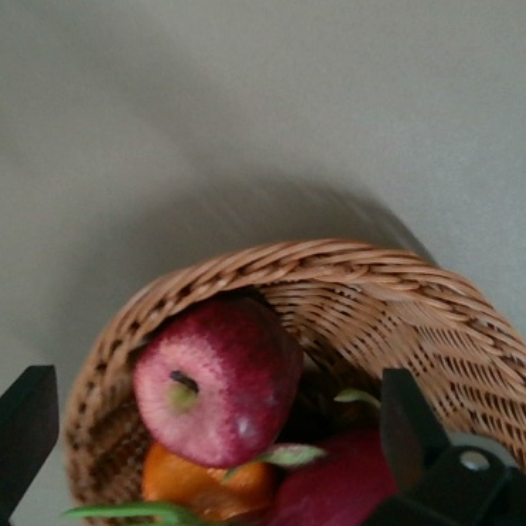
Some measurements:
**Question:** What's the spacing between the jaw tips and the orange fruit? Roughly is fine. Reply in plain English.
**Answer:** Roughly 0.13 m.

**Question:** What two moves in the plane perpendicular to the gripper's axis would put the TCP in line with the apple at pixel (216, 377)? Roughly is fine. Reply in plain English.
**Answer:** Move 0.01 m left and 0.02 m down.

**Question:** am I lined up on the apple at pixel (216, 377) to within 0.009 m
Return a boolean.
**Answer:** false

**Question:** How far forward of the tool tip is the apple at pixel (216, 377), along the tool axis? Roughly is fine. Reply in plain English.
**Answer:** 0.06 m forward.

